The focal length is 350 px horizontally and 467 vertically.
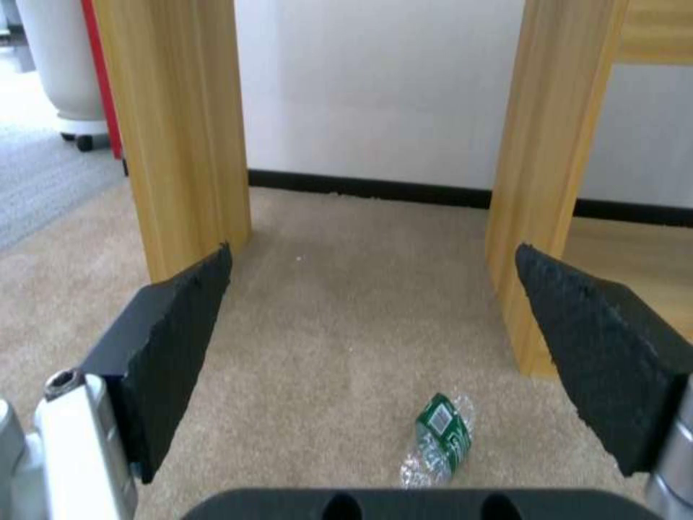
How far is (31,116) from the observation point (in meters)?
1.974

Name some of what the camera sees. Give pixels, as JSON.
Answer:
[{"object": "crushed clear bottle", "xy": [441, 437]}]

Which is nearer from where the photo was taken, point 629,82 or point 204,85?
point 204,85

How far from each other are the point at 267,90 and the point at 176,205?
1.935ft

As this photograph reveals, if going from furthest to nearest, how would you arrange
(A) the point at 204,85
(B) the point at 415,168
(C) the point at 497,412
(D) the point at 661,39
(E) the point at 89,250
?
(B) the point at 415,168 → (E) the point at 89,250 → (A) the point at 204,85 → (C) the point at 497,412 → (D) the point at 661,39

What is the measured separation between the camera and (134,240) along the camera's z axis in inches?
37.67

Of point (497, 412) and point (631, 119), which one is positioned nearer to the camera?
point (497, 412)

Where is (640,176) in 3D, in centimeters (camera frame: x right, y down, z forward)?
(86.7, -18.1, 103.3)

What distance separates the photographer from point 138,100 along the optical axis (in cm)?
52.4

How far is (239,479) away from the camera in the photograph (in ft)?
1.563

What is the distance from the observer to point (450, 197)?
45.02 inches

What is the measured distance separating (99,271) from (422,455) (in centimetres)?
80.7

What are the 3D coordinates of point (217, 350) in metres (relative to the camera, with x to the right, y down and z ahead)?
(-0.241, 0.128, 0.655)

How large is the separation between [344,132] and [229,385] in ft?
2.415

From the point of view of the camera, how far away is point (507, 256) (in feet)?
2.405

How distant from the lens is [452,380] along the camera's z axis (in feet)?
1.997

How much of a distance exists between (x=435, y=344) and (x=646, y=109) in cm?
84.3

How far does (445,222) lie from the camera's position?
1.060 m
